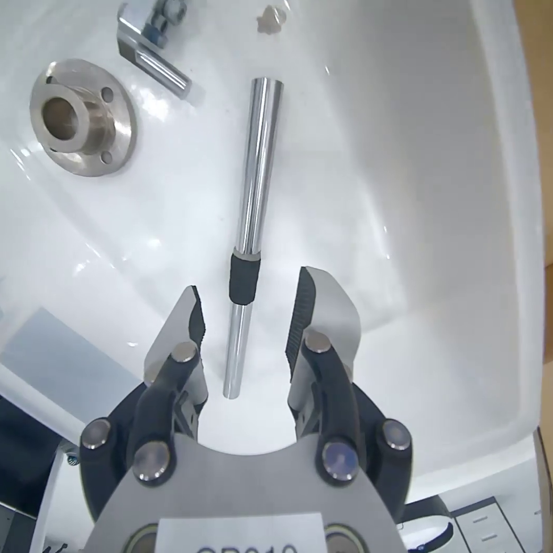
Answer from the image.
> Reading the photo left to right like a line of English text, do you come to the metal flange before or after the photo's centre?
before
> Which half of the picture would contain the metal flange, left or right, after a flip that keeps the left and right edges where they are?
left
